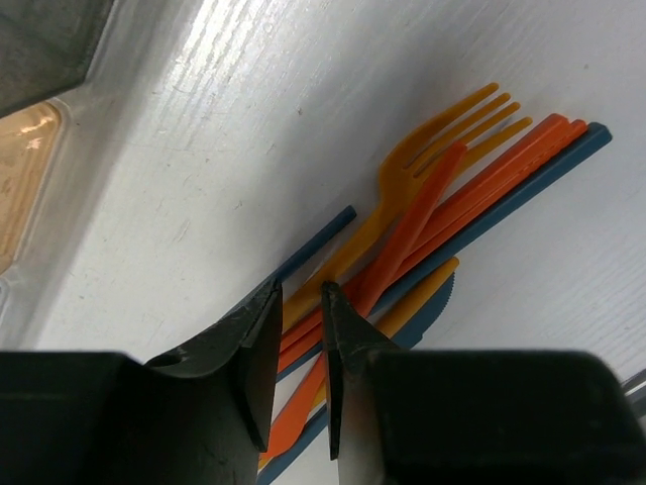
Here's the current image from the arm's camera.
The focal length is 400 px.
From the look of it, the surface at (x=477, y=231) is 14.0 centimeters from the camera.
The surface at (x=564, y=346) has a depth from the camera of 17.6 centimeters.
The segment joining the surface at (x=564, y=346) and the surface at (x=424, y=276) has a length of 8.1 centimeters.
From the camera, the surface at (x=424, y=276) is more distant than the surface at (x=339, y=137) by 2.4 centimeters.
Looking at the surface at (x=617, y=181) and the surface at (x=84, y=19), the camera sits closer to the surface at (x=84, y=19).
From the look of it, the surface at (x=276, y=291) is 13.1 centimeters from the camera.
